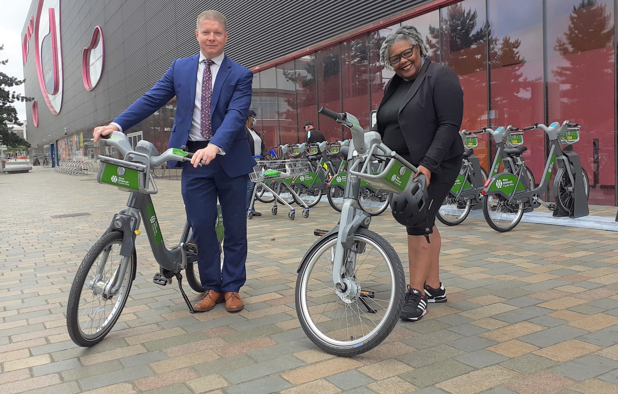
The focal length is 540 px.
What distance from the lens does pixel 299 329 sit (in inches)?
132

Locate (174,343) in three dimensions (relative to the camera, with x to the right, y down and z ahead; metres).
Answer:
(-0.79, 0.86, 3.17)

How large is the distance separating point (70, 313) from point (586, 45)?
29.9 feet

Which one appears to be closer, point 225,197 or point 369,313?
point 369,313

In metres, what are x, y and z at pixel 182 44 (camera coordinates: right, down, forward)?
(-5.75, -6.97, 24.55)

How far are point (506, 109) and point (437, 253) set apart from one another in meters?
7.50

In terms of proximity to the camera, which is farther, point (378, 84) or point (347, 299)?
point (378, 84)

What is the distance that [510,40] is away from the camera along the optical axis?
33.1ft

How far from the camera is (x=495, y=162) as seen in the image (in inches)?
283

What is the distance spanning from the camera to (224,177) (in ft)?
12.1

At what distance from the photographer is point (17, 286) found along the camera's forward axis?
4.75m

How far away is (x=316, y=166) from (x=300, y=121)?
704 cm

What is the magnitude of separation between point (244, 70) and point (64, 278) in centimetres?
276

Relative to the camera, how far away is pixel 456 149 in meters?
3.42

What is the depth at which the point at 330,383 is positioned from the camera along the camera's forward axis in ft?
8.30

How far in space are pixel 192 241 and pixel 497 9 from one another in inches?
345

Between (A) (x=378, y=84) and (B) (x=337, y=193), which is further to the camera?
(A) (x=378, y=84)

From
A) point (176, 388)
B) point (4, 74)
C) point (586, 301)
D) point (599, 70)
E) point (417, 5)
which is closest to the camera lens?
point (176, 388)

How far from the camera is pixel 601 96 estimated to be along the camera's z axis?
8.90 metres

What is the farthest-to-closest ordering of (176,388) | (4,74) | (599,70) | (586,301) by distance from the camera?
(4,74)
(599,70)
(586,301)
(176,388)

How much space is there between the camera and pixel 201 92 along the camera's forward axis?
3.62 metres

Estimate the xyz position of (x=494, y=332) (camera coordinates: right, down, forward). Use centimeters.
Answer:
(109, 80, 317)

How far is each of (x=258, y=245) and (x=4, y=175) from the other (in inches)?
1457
